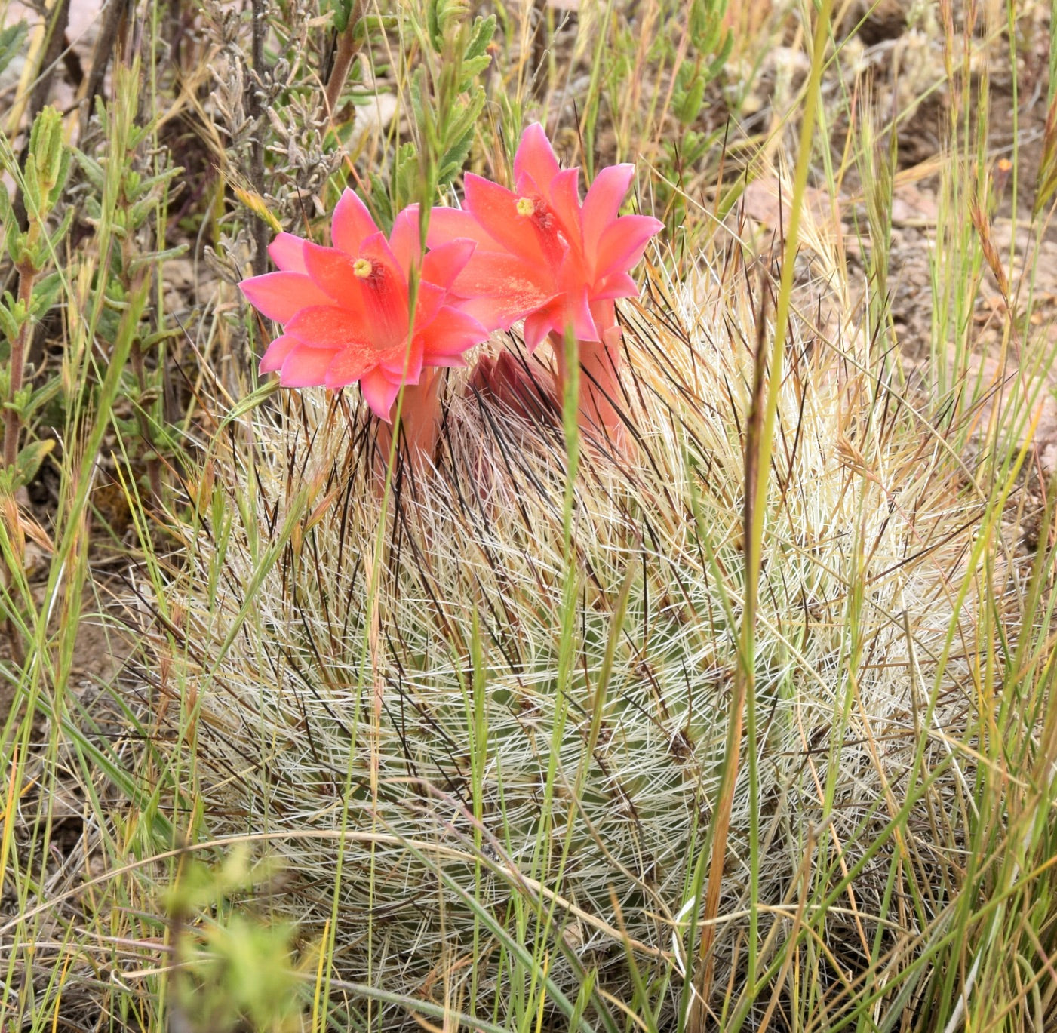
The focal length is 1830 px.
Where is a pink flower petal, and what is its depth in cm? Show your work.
Location: (603, 204)
Opposite edges: (588, 260), (619, 165)
Apparent size = sqrt((619 - 588)^2 + (260 - 165)^2) = 100 px
Actual size ≈ 2.0 cm
Distance = focal length * actual size / apparent size = 1830 * 2.0 / 100 = 36.6 cm
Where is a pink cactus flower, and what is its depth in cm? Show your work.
Location: (553, 262)
Opposite edges: (521, 137), (622, 434)
Apparent size = sqrt((622 - 521)^2 + (434 - 137)^2) = 314 px
Actual size ≈ 6.2 cm
Distance = focal length * actual size / apparent size = 1830 * 6.2 / 314 = 36.1 cm
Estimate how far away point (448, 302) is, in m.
0.36
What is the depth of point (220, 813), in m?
0.41
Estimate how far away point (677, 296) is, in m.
0.43
